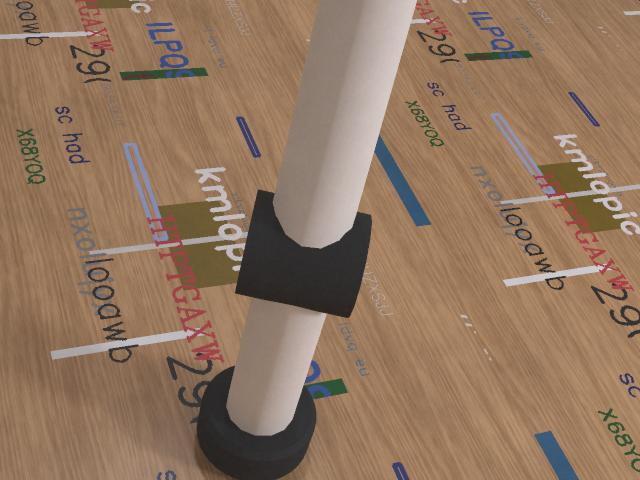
Weighing the spot at pixel (6, 228) against the spot at pixel (251, 258) for camera distance, the nearer is the spot at pixel (251, 258).
Of the spot at pixel (263, 217) and the spot at pixel (242, 394), the one with the larger depth is the spot at pixel (242, 394).
The distance from the camera to the spot at pixel (218, 432) is six hundred forty-one millimetres.
Of the pair the spot at pixel (250, 342) and the spot at pixel (547, 129), the one farther out is the spot at pixel (547, 129).
